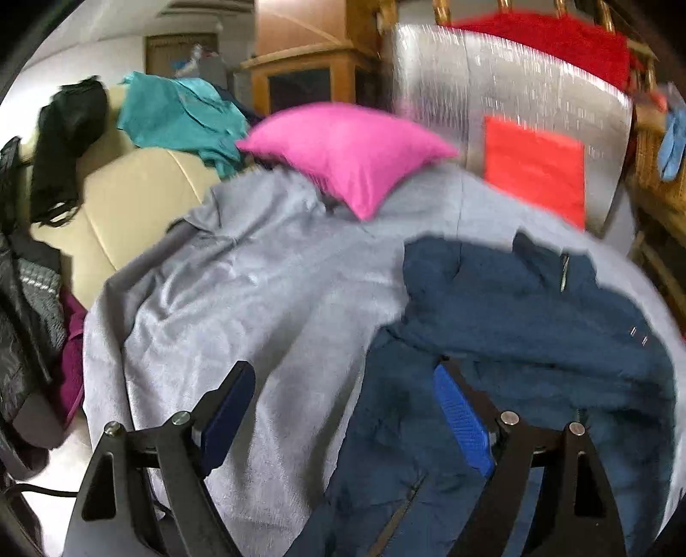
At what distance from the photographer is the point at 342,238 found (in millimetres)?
418

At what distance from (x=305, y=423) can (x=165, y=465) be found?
0.174m

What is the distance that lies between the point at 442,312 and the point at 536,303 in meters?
0.106

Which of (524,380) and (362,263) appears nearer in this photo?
(524,380)

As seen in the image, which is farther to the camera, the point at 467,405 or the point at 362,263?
the point at 362,263

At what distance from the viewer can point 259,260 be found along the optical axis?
0.403 meters

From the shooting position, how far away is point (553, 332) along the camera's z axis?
188 millimetres

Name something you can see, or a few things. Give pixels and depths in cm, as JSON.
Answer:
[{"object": "jacket", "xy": [536, 343], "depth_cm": 18.9}, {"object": "beige chair", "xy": [129, 206], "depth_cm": 38.0}, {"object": "blanket", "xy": [257, 300], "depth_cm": 32.2}]

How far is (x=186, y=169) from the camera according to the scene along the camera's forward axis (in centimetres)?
48.4

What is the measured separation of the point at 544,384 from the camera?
187 millimetres

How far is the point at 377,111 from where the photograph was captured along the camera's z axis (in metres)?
0.865

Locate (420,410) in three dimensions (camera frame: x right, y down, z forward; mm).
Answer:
(66, 99, 202)

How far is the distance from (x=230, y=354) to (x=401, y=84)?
1050 millimetres

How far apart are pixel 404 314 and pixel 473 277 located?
12.3 centimetres

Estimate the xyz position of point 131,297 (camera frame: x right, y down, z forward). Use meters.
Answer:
(-0.335, 0.005, 0.318)

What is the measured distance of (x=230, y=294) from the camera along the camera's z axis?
13.01 inches

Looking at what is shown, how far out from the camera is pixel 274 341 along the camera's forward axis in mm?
275

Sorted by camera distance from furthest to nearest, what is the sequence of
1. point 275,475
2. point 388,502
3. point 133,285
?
point 133,285, point 275,475, point 388,502
